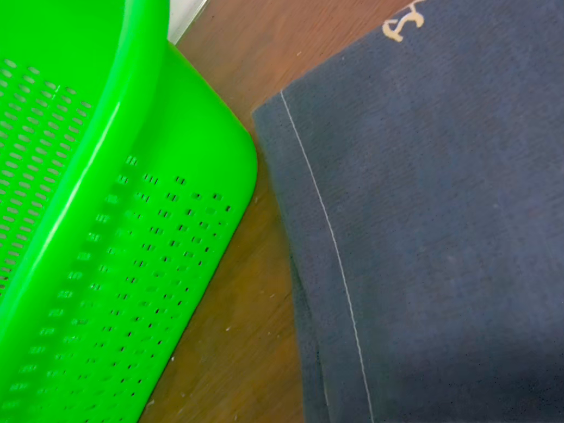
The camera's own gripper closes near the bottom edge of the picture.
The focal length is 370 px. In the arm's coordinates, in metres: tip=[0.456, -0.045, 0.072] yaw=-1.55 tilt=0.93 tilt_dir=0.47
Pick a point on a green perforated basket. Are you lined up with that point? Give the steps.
Green perforated basket: pixel (13, 215)
Going straight down, the gripper lands at: (381, 400)
Gap right in the picture ≈ -0.288 m
Gap up in the picture ≈ 0.104 m
Picture right, in the arm's axes = (cos(yaw), sin(yaw)) = (cos(-1.55), sin(-1.55)) = (0.021, -1.000)
Picture up, in the arm's axes = (-sin(yaw), cos(yaw)) = (1.000, 0.021)
Move = gap right × picture right + gap up × picture up = -0.288 × (0.021, -1.000) + 0.104 × (1.000, 0.021) = (0.098, 0.290) m
Goal = tip + move = (0.456, -0.045) + (0.098, 0.290) = (0.554, 0.245) m
Length of the move = √(0.098² + 0.290²) = 0.306 m
Lined up (within 0.02 m)? 0.306 ≥ 0.02, so no
